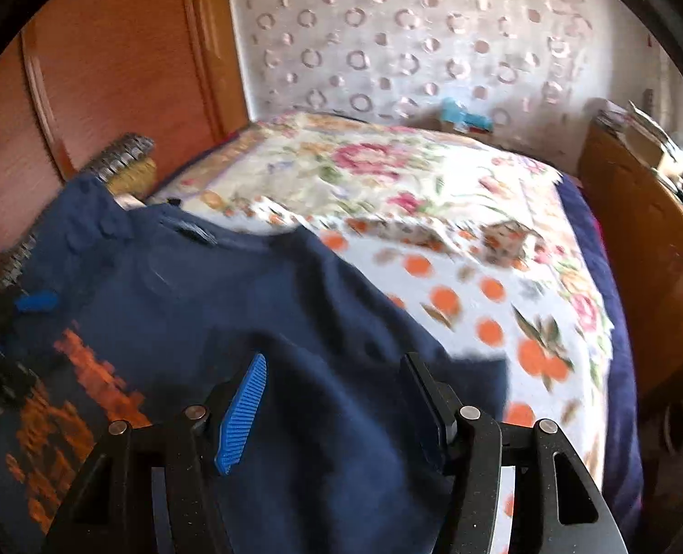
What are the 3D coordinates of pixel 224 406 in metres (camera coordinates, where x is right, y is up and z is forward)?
(-0.035, -0.039, 0.074)

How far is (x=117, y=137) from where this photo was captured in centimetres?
60.3

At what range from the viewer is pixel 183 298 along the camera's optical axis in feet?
0.557

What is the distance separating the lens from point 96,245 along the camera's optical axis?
0.183 meters

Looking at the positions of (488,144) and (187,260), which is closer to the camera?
(187,260)

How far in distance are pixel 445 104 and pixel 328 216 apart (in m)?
1.416

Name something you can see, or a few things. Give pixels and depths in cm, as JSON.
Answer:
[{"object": "bed", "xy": [449, 213], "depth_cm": 64.3}]

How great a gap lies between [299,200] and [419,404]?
2.159 ft

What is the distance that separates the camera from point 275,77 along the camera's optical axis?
1.577 metres

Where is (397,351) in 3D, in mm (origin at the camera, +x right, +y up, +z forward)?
(31, -41, 150)

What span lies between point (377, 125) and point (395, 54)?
2.444 ft

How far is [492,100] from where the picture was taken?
131.2 cm

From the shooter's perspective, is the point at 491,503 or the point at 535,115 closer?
the point at 491,503

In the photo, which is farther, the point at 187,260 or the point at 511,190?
the point at 511,190

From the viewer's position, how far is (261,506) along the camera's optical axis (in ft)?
0.300

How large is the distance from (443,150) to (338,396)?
1005 mm

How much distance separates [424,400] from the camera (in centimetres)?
8.3

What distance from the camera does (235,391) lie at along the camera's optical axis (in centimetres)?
8.3
